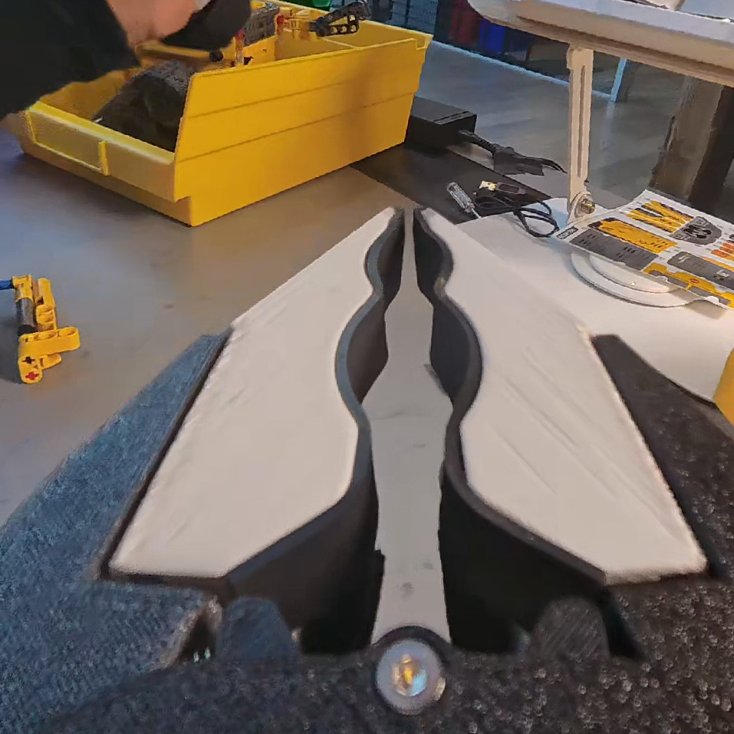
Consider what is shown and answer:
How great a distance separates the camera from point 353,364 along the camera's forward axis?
0.095 m

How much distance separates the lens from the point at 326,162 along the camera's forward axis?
1.591 ft

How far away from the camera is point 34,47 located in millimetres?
285

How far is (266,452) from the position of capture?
8.0 centimetres

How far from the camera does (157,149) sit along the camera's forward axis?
0.373 meters

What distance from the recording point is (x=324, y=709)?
0.180 feet

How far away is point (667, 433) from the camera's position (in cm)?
7.8
